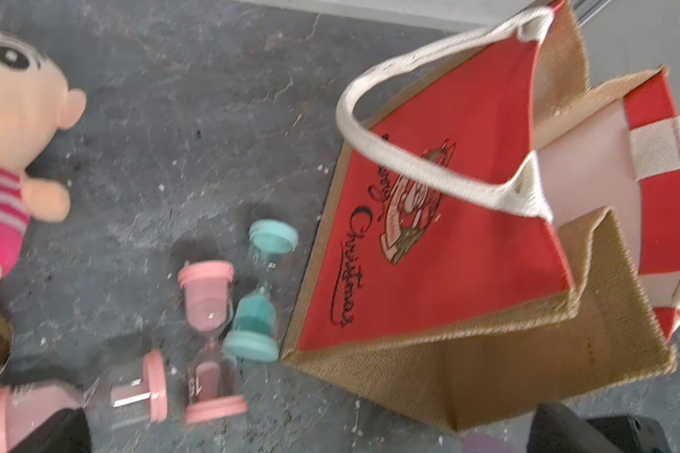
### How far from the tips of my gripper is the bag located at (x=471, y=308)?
Approximately 18.0 cm

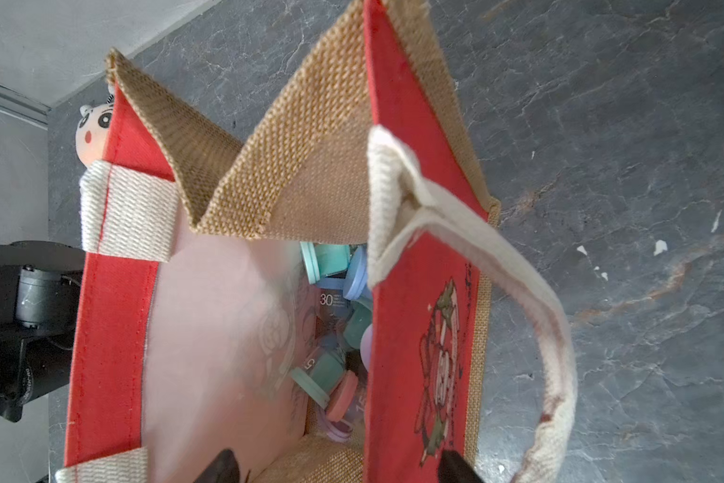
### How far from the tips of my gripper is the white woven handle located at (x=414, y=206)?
Approximately 7.2 cm

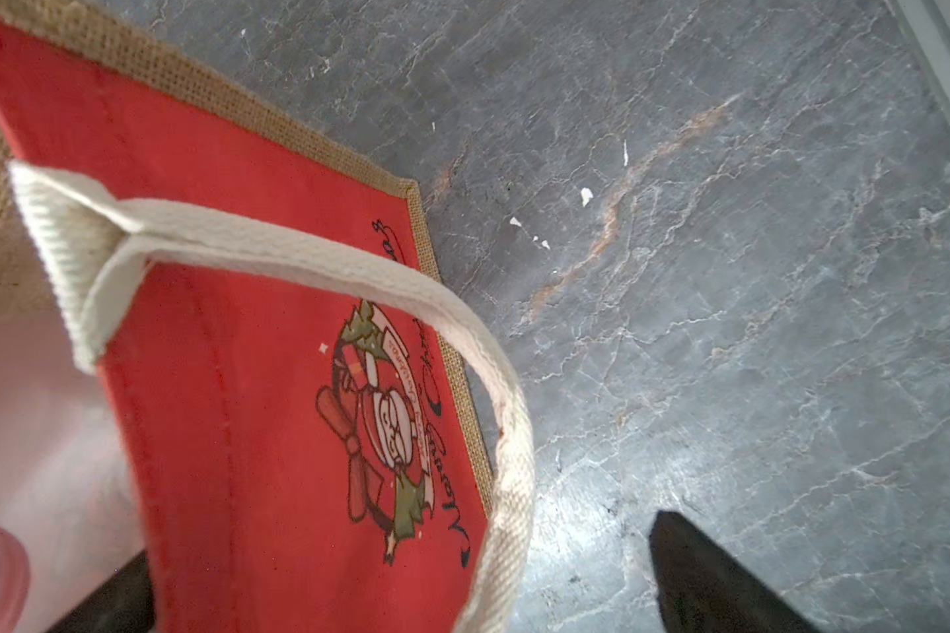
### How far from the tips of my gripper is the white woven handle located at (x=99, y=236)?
Approximately 8.6 cm

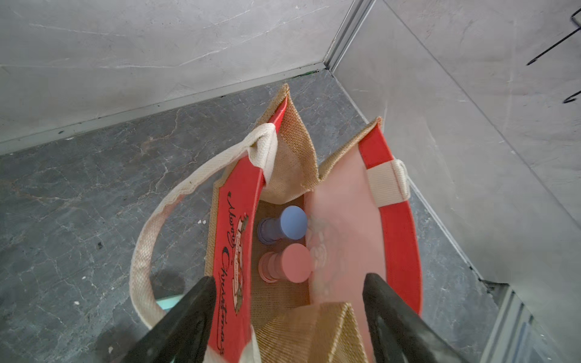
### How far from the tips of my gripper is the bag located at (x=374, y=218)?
Approximately 13.9 cm

